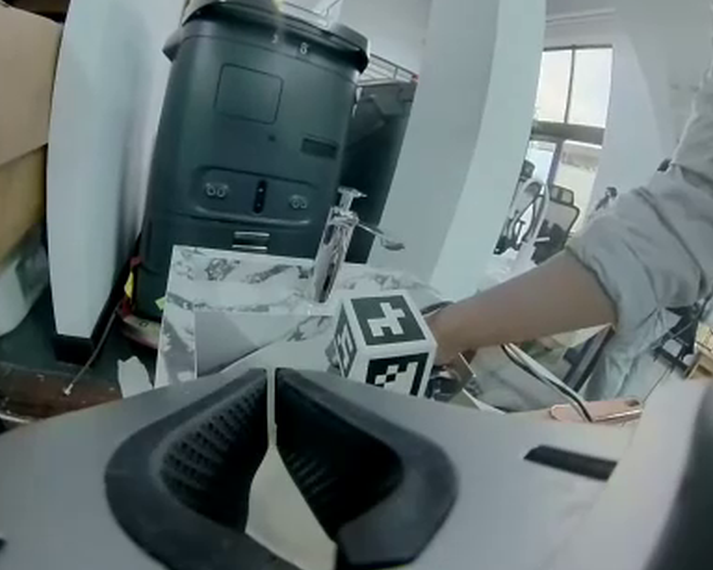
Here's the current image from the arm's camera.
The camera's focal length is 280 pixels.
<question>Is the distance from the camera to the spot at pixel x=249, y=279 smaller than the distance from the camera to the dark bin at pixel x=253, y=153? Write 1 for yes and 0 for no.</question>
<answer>1</answer>
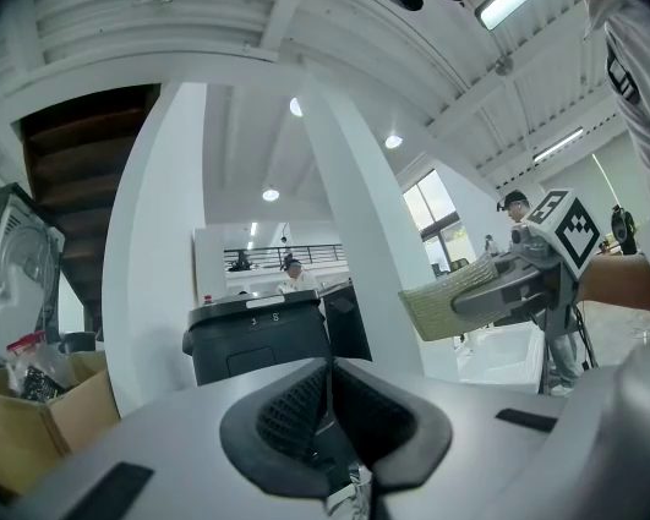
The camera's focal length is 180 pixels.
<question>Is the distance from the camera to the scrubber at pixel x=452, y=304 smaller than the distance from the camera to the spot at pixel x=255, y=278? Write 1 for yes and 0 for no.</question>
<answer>1</answer>
